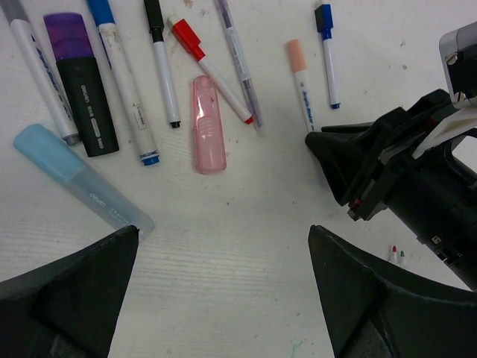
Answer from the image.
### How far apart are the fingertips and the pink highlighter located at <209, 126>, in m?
That's about 0.128 metres.

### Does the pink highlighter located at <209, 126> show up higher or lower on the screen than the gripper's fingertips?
The pink highlighter located at <209, 126> is higher in the picture.

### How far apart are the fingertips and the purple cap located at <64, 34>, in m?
That's about 0.189 metres.

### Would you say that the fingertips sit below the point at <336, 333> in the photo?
No.

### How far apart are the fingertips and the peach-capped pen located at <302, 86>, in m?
That's about 0.203 metres.

